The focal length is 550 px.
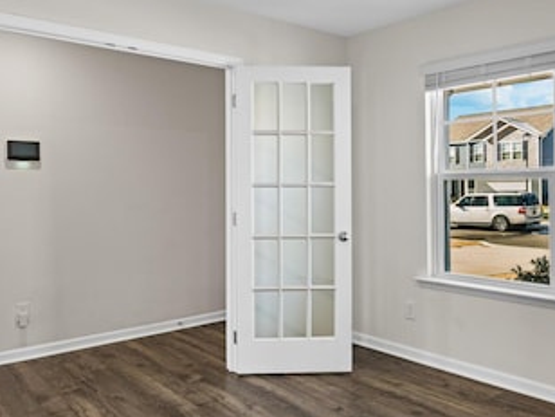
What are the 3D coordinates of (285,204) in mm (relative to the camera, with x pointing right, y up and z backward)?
(66, 27, -3857)

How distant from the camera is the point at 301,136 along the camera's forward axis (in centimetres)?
384

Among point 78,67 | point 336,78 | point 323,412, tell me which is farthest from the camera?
point 78,67

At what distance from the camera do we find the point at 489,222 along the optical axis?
12.0 feet

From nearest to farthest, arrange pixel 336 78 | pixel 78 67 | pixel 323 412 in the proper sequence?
1. pixel 323 412
2. pixel 336 78
3. pixel 78 67

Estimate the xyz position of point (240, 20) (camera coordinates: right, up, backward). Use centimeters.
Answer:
(-25, 131, -383)

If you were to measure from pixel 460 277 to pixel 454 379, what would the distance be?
0.70 meters

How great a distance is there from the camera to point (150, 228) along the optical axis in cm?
492

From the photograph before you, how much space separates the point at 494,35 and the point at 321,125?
1.28 meters

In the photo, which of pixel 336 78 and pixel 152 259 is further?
pixel 152 259

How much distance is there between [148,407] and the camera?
129 inches

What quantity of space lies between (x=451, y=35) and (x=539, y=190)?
1209mm

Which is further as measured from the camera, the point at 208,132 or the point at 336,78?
the point at 208,132

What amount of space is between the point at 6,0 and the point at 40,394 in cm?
229

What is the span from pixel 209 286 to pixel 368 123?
2193 millimetres

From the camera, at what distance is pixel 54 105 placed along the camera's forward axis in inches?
173

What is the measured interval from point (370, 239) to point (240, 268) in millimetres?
1131

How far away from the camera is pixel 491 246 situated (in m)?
3.66

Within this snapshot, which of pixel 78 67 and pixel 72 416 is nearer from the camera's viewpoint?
pixel 72 416

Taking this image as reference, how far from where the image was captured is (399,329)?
4104mm

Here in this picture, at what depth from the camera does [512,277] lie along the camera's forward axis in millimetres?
3508

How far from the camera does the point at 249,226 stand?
149 inches

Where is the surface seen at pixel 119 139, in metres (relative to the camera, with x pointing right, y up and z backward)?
(-1.32, 0.58, -4.73)
